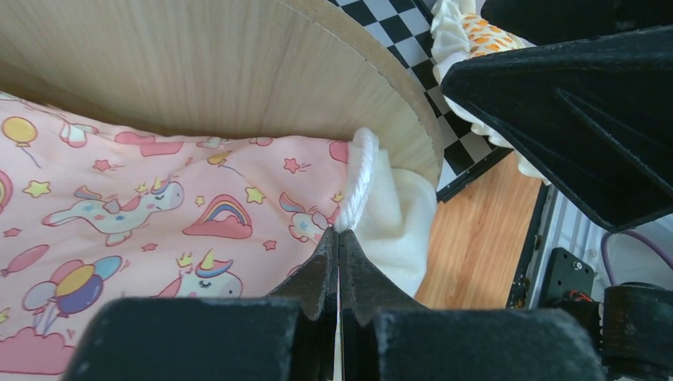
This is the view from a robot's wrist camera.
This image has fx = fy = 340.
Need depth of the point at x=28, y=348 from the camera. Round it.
Estimated at 14 cm.
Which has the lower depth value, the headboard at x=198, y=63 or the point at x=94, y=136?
The headboard at x=198, y=63, it seems.
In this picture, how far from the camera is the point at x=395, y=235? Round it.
17 cm or so.
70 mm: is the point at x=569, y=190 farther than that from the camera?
yep
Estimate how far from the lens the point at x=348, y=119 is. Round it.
Looks like 16 cm.
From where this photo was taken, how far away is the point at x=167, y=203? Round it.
Depth: 19 cm.
